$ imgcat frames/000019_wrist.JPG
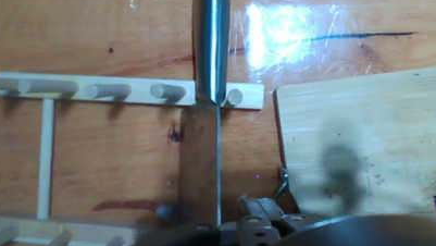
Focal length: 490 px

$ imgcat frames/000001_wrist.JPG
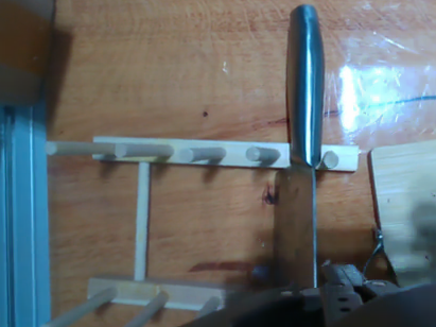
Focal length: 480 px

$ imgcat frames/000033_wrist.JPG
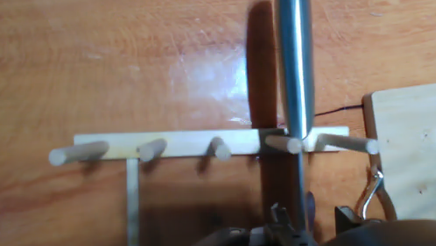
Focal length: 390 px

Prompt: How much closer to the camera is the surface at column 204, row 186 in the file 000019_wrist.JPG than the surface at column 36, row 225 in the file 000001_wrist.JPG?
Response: 2.7 inches.

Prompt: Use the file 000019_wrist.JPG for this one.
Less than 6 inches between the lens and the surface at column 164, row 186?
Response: No.

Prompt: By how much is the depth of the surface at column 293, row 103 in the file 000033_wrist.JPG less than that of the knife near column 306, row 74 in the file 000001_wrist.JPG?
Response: 3.1 inches.

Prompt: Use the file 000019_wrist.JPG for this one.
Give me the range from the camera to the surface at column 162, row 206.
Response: 15.7 inches.

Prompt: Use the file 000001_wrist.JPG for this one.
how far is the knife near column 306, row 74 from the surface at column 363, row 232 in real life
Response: 5.1 inches.

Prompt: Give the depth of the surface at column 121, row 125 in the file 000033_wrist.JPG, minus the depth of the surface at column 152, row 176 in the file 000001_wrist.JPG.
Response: -2.4 inches.

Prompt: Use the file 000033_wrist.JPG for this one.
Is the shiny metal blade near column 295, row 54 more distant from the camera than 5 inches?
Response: Yes.

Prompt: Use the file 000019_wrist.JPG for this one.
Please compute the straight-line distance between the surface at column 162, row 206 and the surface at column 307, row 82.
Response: 5.9 inches.

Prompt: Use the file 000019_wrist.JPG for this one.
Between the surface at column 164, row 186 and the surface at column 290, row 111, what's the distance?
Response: 4.6 inches.

